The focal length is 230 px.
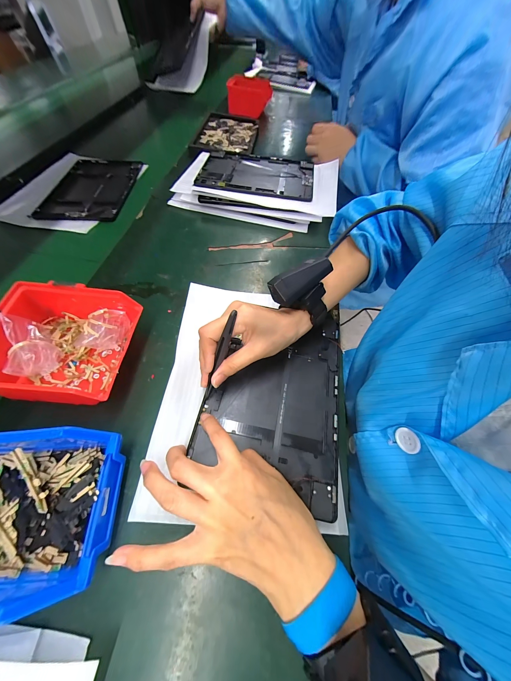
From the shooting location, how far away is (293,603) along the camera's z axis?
0.151m

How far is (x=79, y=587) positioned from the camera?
0.159 metres

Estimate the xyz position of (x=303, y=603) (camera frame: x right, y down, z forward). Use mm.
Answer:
(31, 172, 150)

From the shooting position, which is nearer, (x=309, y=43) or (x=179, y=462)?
(x=179, y=462)

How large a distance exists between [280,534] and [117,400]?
23.5 centimetres

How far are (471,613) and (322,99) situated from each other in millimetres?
1384

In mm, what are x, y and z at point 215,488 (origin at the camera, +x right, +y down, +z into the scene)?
(-32, 117, 182)

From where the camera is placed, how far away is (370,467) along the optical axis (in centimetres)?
22.6

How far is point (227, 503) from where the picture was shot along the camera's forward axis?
17.7 cm

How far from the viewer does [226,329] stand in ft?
0.717

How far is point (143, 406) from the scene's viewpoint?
26.0 centimetres

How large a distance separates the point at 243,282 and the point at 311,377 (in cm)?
18.5

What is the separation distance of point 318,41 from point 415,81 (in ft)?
2.168

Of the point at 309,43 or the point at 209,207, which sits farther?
the point at 309,43

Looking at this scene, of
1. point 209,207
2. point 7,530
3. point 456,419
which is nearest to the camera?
point 456,419

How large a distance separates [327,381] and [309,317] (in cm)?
8.6

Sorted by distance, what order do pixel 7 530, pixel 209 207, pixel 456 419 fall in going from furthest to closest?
pixel 209 207
pixel 7 530
pixel 456 419

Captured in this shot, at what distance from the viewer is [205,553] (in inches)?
6.61

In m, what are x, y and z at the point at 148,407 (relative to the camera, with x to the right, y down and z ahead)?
(-0.121, 0.076, 0.260)

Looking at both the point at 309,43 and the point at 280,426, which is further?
the point at 309,43

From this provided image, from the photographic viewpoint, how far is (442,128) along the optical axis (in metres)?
0.383

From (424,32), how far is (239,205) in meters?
0.385

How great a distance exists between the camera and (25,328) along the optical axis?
254 mm
